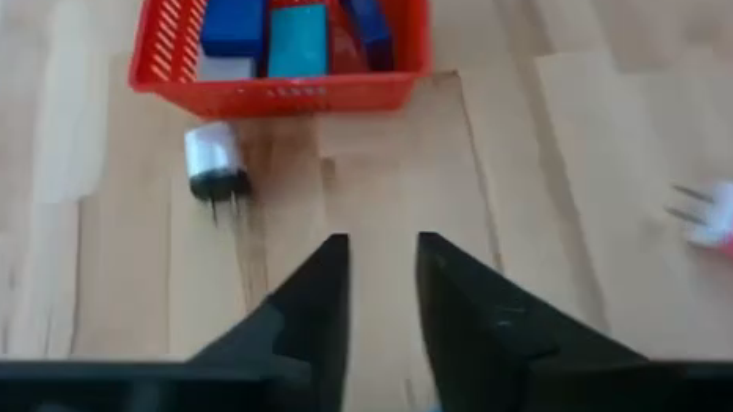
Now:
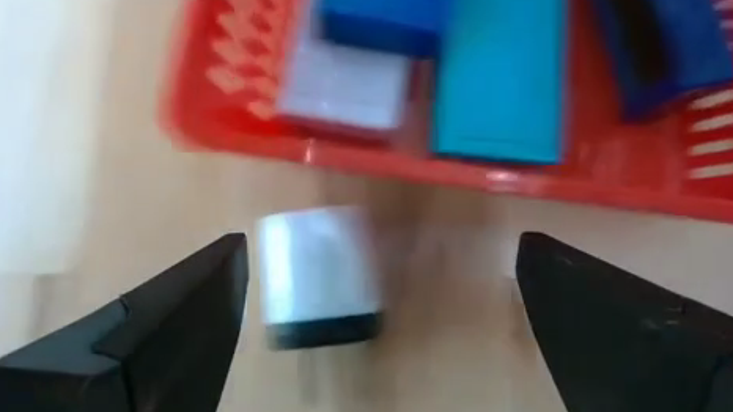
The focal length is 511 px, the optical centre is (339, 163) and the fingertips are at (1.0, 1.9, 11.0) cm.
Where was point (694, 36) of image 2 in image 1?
[371, 21]
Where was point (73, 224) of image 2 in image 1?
[94, 170]
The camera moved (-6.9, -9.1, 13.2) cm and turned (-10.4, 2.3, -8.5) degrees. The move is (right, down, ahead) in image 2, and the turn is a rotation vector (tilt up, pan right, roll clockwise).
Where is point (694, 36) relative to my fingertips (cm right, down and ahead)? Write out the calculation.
Same point in image 1: (371, 21)
Lens distortion: small
Corrected for the turn = (371, 21) rotated by (10.4, -2.3, 8.5) degrees = (381, -79)
Shift in x = 381 - 694 = -313 px
Pixels from centre = 381 - 339 = 42 px
Depth = (focal length * move right - pixels from centre * move ahead) / shift = (511 * (-6.9) - 42 * 13.2) / (-313) = (-3525.9 - 554.4) / (-313) = -4080.3 / (-313) = 13.0 cm
Right of the camera ~ 9.2 cm
Down from the camera ~ -3.3 cm
From the fingertips = (right, down, depth) - fingertips = (9.2, -3.3, 13.0) - (1.0, 1.9, 11.0) = (8.2, -5.2, 2.0) cm
Is that point where the fingertips would close? no
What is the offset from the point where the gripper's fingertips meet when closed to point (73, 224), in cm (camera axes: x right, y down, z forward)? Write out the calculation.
Same point in image 1: (94, 170)
Lens distortion: small
Corrected for the turn = (94, 170) rotated by (10.4, -2.3, 8.5) degrees = (72, 36)
Shift in y = 36 - 224 = -188 px
Pixels from centre = 36 - 163 = -127 px
Depth = (focal length * move down - pixels from centre * move ahead) / shift = (511 * (-9.1) - (-127) * 13.2) / (-188) = (-4650.1 - (-1676.4)) / (-188) = -2973.7 / (-188) = 15.8 cm
Right of the camera = (x - centre x) * depth / focal length = (73 - 339) * 15.8 / 511 = -8.2 cm
Down from the camera = (y - centre y) * depth / focal length = (224 - 163) * 15.8 / 511 = 1.9 cm
From the fingertips = (right, down, depth) - fingertips = (-8.2, 1.9, 15.8) - (1.0, 1.9, 11.0) = (-9.2, 0.0, 4.8) cm
Is that point where the fingertips would close? no
